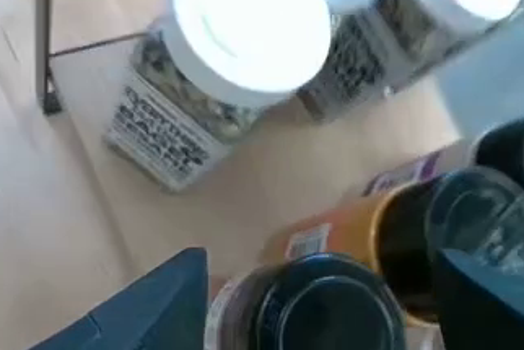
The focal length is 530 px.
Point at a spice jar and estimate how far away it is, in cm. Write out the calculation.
Location: (228, 52)
Edge pixels: (160, 19), (271, 104)
Apparent size = √((271 - 160)² + (104 - 19)²) = 140 px
True size ≈ 3.6 cm
Distance = focal length · true size / apparent size = 530 · 3.6 / 140 = 13.6 cm
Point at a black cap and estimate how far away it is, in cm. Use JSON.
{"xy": [467, 212], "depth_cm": 14.7}
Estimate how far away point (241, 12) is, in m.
0.135
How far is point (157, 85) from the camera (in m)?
0.155
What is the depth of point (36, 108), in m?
0.256
